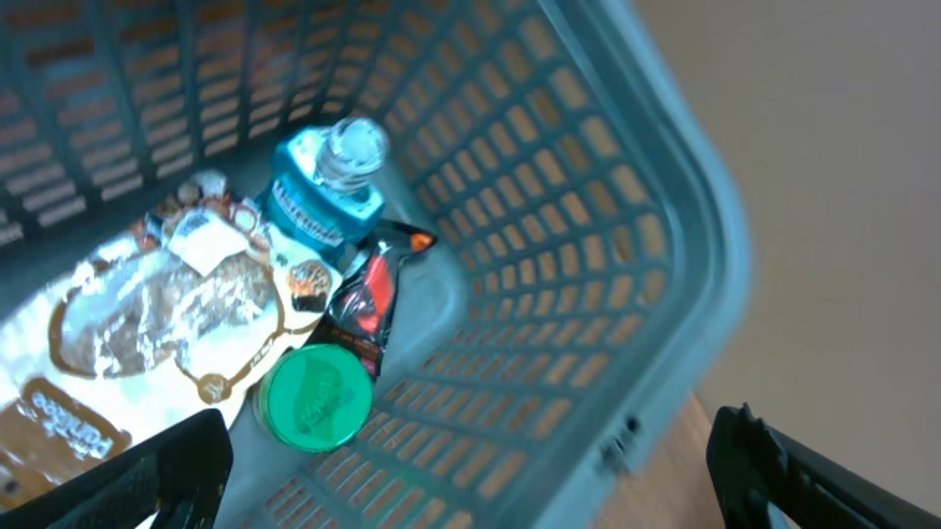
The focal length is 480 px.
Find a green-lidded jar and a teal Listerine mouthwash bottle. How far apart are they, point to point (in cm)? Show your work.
Green-lidded jar: pixel (315, 388), depth ~ 29.8 cm
Teal Listerine mouthwash bottle: pixel (325, 203), depth ~ 29.4 cm
Offset in the image plane ~ 11.6 cm
Depth offset = 29.8 - 29.4 = 0.4 cm
Straight-line distance = sqrt(offset in the image plane**2 + depth offset**2) = sqrt(11.6**2 + 0.4**2) = 11.6 cm
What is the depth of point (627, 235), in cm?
30.2
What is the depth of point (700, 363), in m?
0.231
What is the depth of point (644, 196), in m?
0.286
